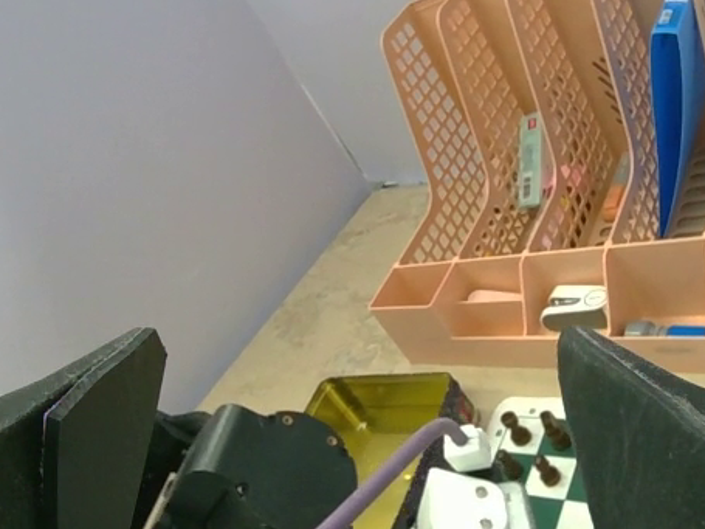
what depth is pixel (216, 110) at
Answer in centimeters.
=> 98.2 cm.
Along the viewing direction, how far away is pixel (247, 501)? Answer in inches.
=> 10.4 in.
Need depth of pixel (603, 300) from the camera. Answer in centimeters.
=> 56.7 cm.
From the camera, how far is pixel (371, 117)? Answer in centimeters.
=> 104.7 cm.
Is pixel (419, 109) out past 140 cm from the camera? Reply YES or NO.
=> NO.
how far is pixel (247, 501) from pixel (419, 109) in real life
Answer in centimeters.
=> 59.4 cm.
